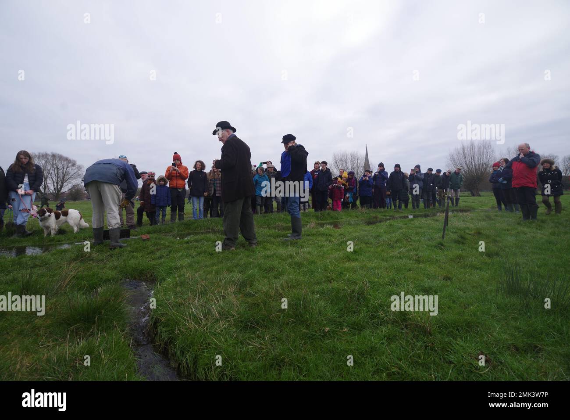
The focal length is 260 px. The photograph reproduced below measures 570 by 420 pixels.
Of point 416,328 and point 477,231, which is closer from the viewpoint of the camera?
point 416,328

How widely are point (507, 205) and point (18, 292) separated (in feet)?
55.2

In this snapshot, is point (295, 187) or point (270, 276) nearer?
point (270, 276)

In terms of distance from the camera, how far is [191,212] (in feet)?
66.7

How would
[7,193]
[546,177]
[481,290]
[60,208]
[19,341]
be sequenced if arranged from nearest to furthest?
[19,341] → [481,290] → [7,193] → [546,177] → [60,208]

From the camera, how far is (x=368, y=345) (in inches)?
85.3

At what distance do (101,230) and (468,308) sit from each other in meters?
6.49

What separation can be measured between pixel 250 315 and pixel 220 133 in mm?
3905

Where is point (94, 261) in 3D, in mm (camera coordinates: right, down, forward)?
(-3358, 902, 4570)

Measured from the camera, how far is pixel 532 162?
8039mm

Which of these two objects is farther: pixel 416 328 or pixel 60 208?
pixel 60 208

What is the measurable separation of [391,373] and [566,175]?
90.2m

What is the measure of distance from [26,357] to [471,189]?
49571mm

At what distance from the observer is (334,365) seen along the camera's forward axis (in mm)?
1969

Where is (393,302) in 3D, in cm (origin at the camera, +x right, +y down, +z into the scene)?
(114, 97, 274)

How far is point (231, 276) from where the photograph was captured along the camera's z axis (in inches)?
137

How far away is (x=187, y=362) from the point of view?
84.9 inches

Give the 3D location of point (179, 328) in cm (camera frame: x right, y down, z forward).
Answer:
(-99, 112, 244)

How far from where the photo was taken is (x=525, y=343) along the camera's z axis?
211 cm

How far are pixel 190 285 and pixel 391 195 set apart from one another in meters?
13.8

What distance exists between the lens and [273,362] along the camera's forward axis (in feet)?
6.64

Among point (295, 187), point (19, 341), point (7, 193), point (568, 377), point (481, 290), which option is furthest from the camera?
point (7, 193)

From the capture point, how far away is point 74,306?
2562mm
